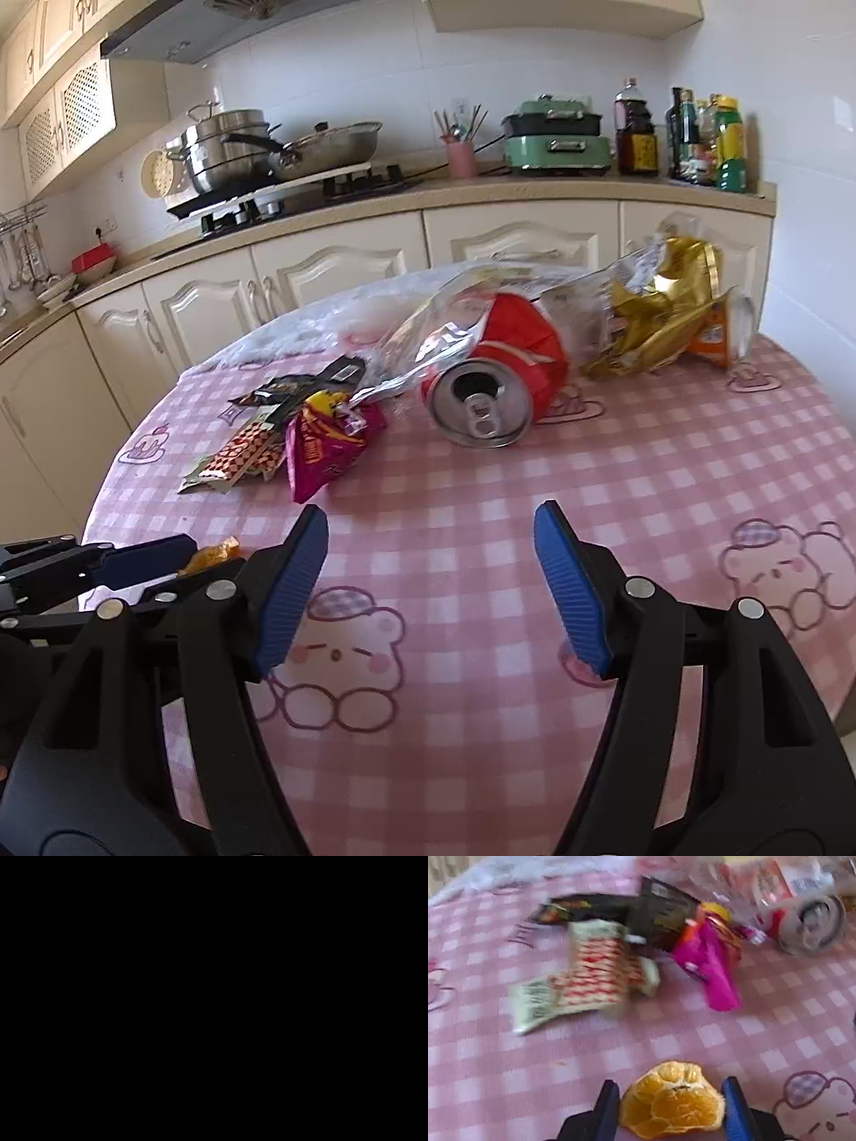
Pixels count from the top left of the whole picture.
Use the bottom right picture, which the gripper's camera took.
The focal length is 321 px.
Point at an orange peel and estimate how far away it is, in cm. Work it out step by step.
Position in the image: (674, 1106)
Opposite edges: (664, 1061), (675, 1135)
Size in the image = sqrt((675 - 664)**2 + (1135 - 1061)**2) = 75 px
Real size ~ 3.0 cm
Distance = focal length * real size / size in the image = 321 * 3.0 / 75 = 12.8 cm
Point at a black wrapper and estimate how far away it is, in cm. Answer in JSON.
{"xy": [613, 907], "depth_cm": 20.7}
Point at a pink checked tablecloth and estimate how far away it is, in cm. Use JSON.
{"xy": [468, 1066], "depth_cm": 12.9}
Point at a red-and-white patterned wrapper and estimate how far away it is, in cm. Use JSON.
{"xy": [598, 971], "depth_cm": 15.9}
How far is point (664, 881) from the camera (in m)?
0.240
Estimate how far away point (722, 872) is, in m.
0.209
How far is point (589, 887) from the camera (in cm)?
25.2
